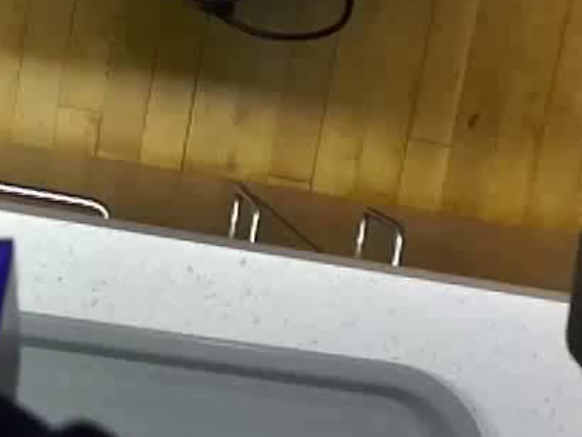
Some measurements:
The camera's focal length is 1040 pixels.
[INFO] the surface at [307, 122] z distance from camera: 59.2 inches
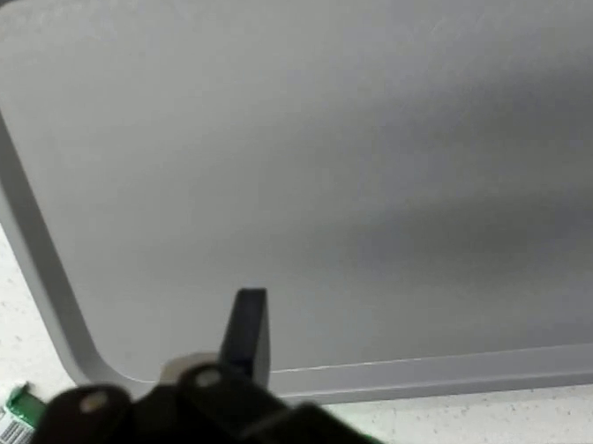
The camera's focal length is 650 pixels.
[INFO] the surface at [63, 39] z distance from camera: 14.7 inches
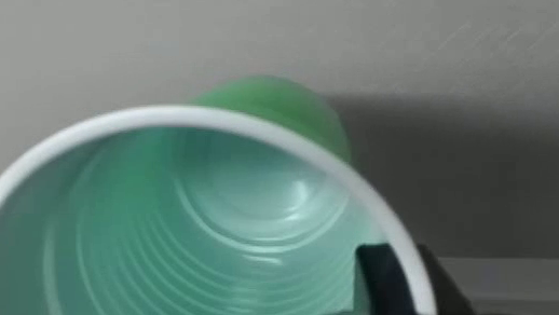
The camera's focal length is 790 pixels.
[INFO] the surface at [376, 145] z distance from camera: 12.6 inches
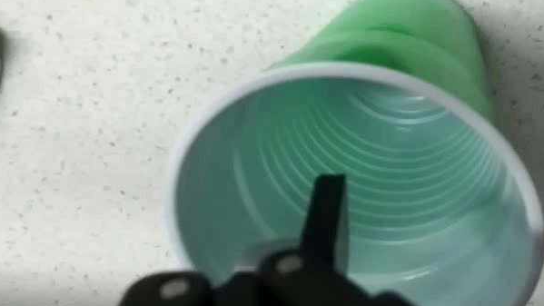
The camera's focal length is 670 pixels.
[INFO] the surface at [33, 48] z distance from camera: 11.8 inches
